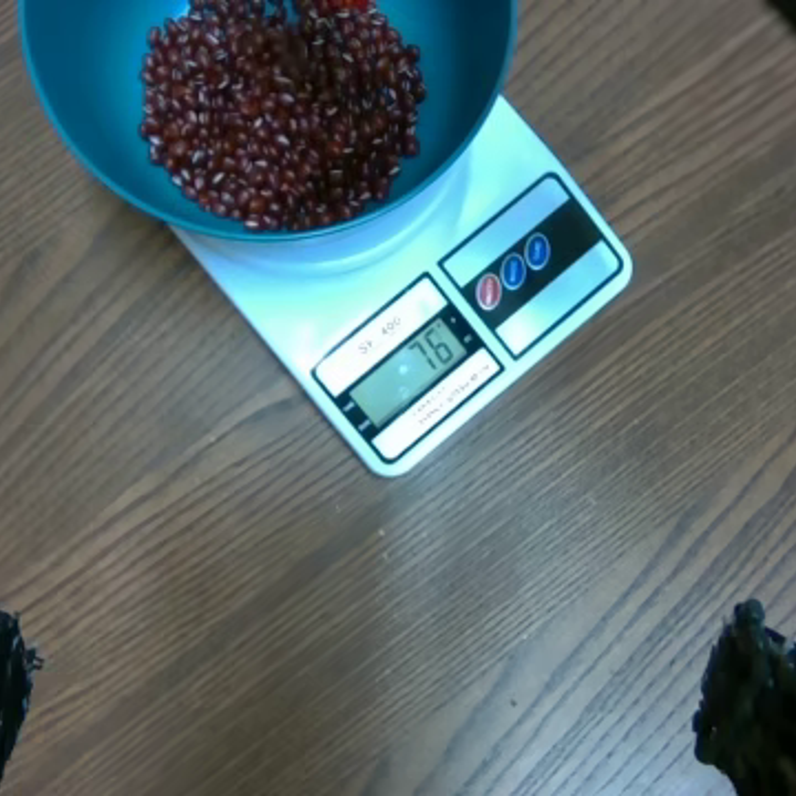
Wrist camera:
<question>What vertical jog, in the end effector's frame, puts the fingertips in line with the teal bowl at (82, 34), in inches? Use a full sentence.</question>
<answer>The TCP, moving up or down in the gripper frame to center on the teal bowl at (82, 34), needs to go 3.1 inches up.</answer>
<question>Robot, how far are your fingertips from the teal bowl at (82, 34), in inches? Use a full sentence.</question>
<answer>From the fingertips, the distance to the teal bowl comes to 10.2 inches.</answer>
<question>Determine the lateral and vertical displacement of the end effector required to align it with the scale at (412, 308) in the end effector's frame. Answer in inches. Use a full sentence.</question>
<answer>In the gripper's own frame, pointing the fingers straight at the scale at (412, 308) calls for a shift of 0.6 inches right and 1.2 inches down.</answer>
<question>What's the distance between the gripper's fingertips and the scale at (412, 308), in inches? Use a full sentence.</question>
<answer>The separation between the fingertips and the scale measures 9.1 inches.</answer>
